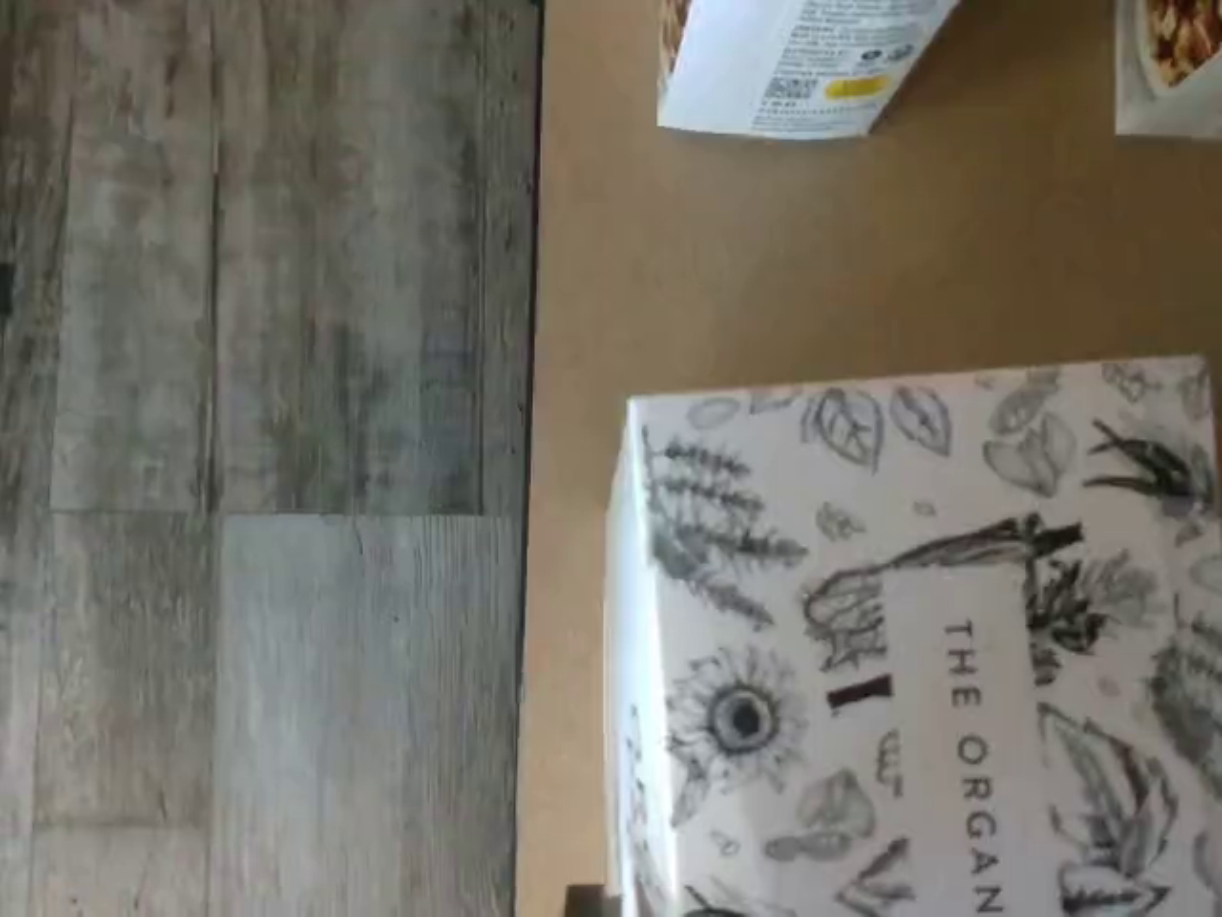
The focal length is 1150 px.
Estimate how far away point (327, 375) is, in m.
0.378
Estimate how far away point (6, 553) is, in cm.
36.4
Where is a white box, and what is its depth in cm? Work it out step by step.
Pixel: (760, 67)
Edge pixels: (661, 69), (909, 69)
Size in pixels = 909 - 661 = 248 px
Physical size ≈ 6.0 cm
Distance from the camera = focal length * physical size / size in pixels = 1150 * 6.0 / 248 = 27.8 cm
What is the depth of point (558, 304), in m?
0.311
